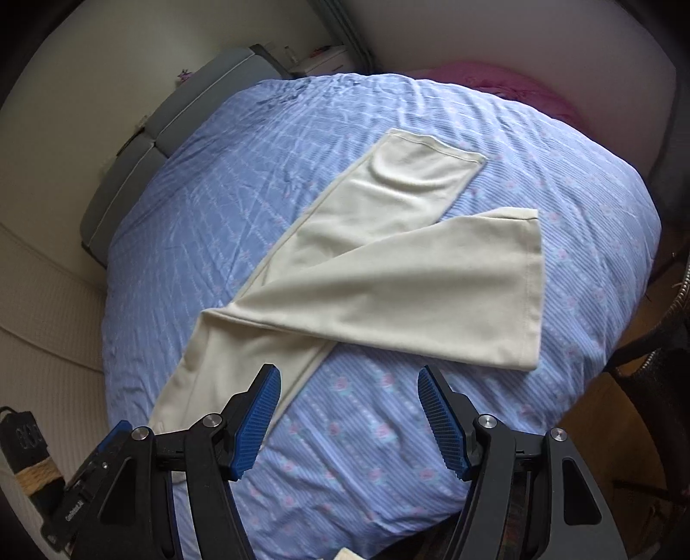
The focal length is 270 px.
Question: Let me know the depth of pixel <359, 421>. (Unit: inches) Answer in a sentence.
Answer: The depth is 12.4 in.

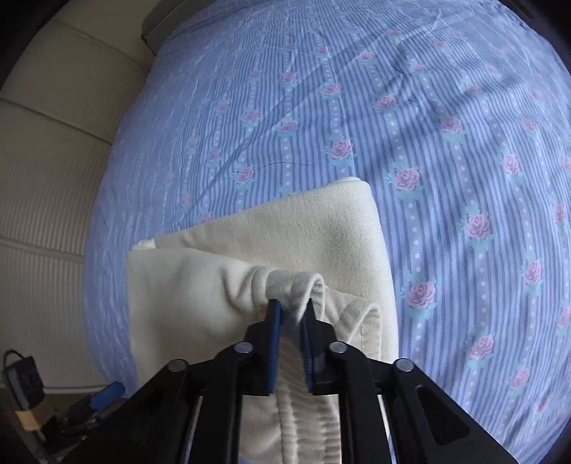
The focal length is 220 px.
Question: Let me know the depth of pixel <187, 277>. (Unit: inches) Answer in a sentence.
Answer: The depth is 6.3 in.

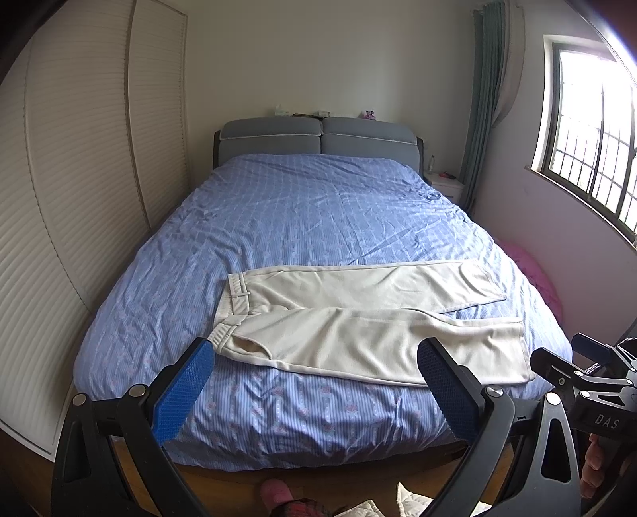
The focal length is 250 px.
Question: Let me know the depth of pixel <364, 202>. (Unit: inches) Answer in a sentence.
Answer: The depth is 48.0 in.

